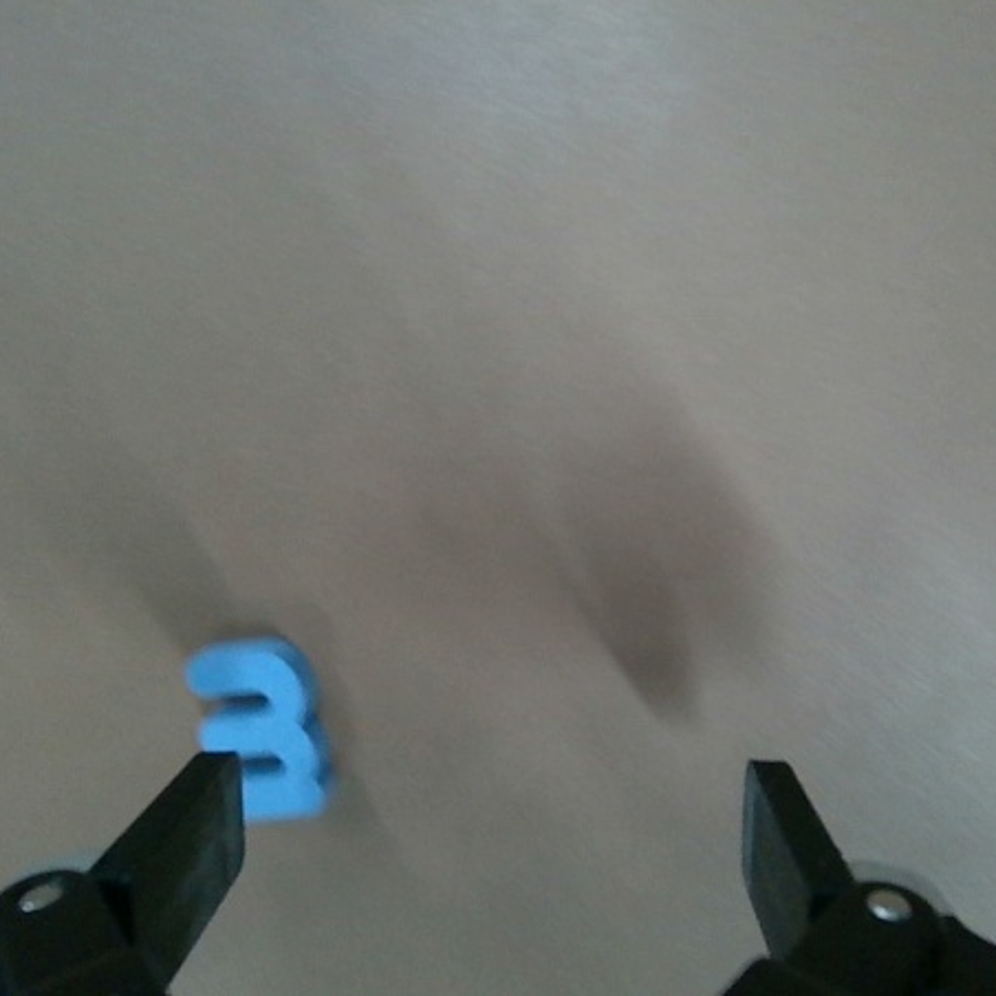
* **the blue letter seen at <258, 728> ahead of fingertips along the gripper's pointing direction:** 1.5 centimeters
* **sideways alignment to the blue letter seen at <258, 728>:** Left by 5.1 centimeters
